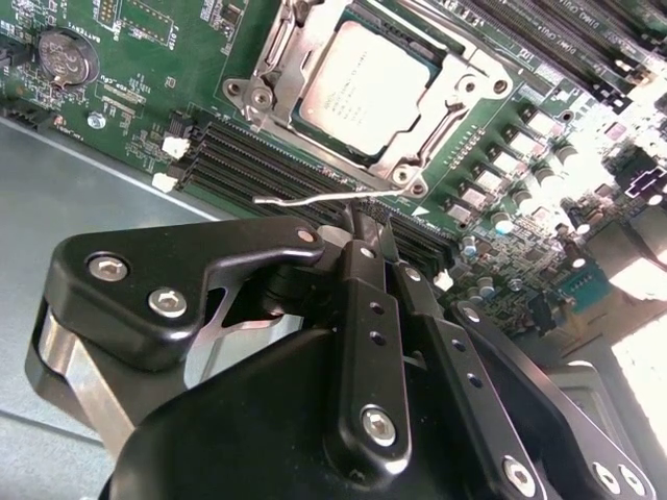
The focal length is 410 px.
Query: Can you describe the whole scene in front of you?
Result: A green motherboard fills the upper part of the view, with a silvery processor in its socket, black memory slots on either side and a round coin battery at the upper left. A black mechanical gripper with silver screws reaches in from the bottom, near a thin metal lever. Bright light falls on the right side, and a plain grey metal surface is on the left.
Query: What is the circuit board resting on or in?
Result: A grey metal tray or chassis.
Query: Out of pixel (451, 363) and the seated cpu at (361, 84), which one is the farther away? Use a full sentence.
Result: Between pixel (451, 363) and the seated cpu at (361, 84), the one lying at greater depth is the seated cpu at (361, 84).
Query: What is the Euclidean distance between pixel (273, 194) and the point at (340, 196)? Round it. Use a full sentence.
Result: Taking depth into account, pixel (273, 194) and the point at (340, 196) are 0.03 m apart.
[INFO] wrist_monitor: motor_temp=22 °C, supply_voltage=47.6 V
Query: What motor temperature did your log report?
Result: 22 °C
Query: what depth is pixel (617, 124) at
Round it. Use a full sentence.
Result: Pixel (617, 124) lies at roughly 0.17 m from the camera.
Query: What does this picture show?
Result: A black robotic hand or gripper is held over a green computer motherboard that has a processor in a metal-framed socket.
